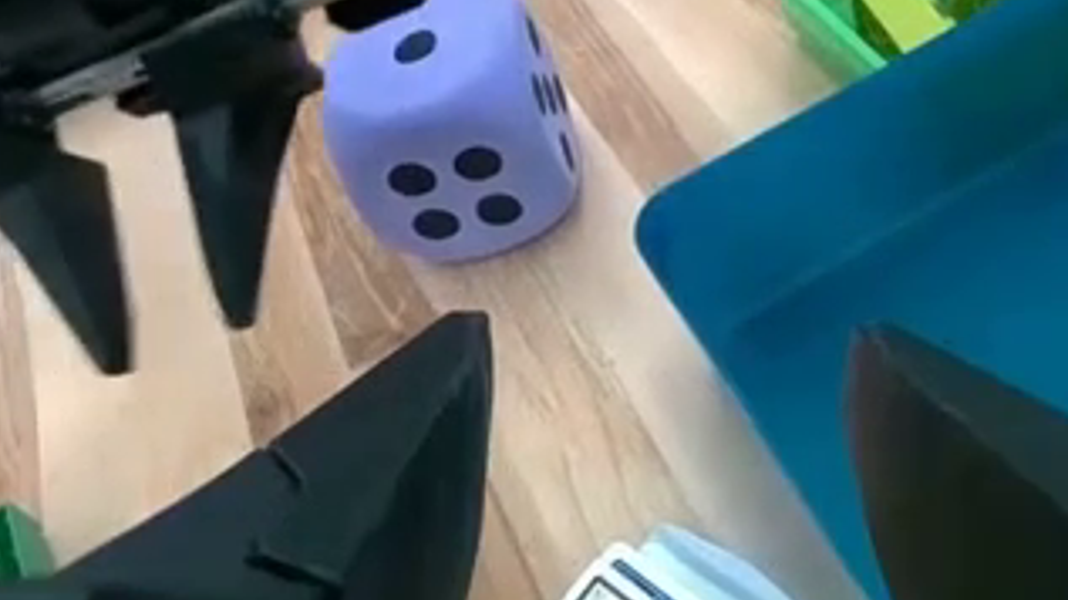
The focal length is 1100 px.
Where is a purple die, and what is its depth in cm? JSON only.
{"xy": [449, 139], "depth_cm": 38.5}
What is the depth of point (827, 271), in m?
0.377
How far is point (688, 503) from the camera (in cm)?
33.9
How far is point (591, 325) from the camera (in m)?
0.396
